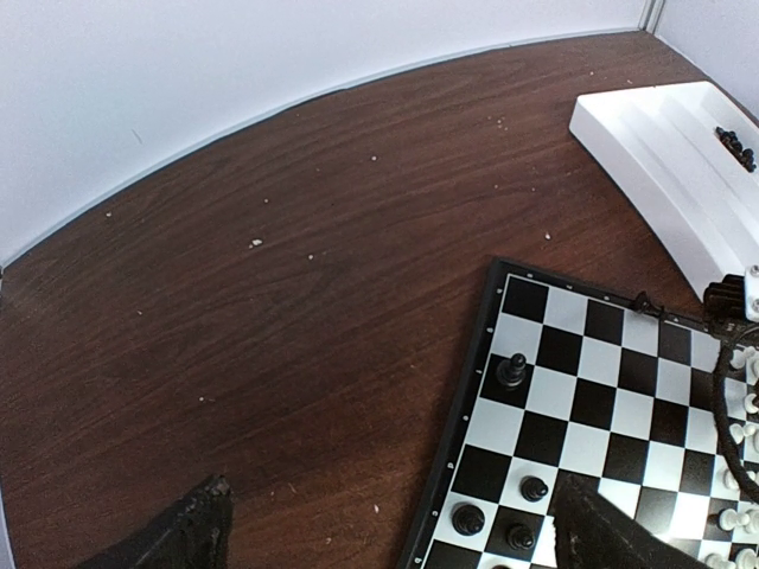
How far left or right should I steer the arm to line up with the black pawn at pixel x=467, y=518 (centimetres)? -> The lateral move that lines the hand up with the black pawn at pixel x=467, y=518 is 4.4 cm right.
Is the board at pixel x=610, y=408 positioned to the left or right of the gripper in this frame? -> In the photo, the board at pixel x=610, y=408 is found to the right of the gripper.
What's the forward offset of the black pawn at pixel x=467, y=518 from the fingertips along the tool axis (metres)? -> Measured along the approach axis, the fingertips are short of the black pawn at pixel x=467, y=518 by 0.074 m.
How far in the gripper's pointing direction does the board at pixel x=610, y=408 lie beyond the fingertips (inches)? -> The approach depth from the fingertips to the board at pixel x=610, y=408 is about 4.8 in.
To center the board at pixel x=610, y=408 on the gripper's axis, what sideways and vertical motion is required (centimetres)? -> To line the gripper up with the board at pixel x=610, y=408 in its own frame, it should move 14.7 cm right and 7.9 cm down.
